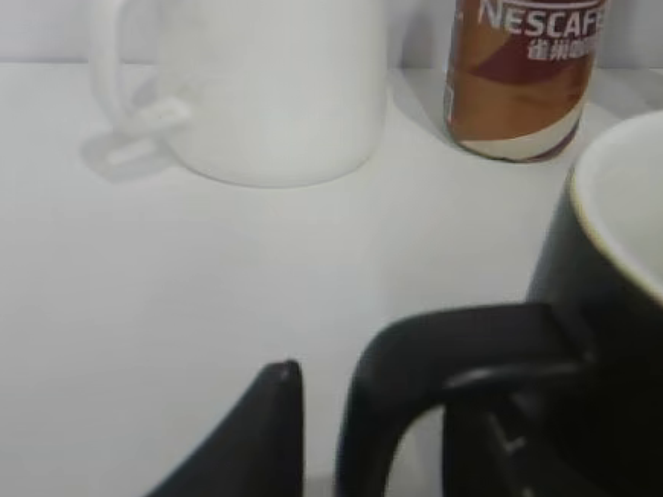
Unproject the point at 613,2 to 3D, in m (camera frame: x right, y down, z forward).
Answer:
(0.145, -0.127, 0.378)

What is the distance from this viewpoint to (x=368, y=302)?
0.723 feet

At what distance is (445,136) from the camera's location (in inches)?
12.50

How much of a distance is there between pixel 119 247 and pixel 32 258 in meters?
0.025

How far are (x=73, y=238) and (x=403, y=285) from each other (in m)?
0.106

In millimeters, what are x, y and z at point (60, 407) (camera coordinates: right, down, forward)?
(-64, 38, 184)

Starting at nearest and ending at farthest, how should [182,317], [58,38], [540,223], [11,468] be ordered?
[11,468] < [182,317] < [540,223] < [58,38]

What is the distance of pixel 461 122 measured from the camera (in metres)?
0.302

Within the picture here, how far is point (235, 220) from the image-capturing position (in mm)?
256

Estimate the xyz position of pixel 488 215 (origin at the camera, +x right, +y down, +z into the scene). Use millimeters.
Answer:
(56, -12, 264)

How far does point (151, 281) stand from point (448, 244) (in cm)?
9.5

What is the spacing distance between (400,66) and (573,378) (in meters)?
0.309

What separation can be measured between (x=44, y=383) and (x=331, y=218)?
107 mm

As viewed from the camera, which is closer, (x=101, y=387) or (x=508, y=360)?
(x=508, y=360)

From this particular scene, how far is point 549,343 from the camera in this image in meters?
0.102

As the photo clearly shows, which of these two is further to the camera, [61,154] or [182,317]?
[61,154]

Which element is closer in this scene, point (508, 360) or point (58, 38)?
point (508, 360)

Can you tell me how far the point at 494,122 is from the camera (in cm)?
29.1

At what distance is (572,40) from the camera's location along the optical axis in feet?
0.888

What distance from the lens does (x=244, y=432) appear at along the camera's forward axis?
3.73 inches

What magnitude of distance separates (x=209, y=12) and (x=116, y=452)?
0.466 ft

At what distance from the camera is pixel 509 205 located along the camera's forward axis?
27.0 cm

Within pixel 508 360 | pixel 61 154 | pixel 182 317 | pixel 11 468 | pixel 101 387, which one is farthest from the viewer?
pixel 61 154
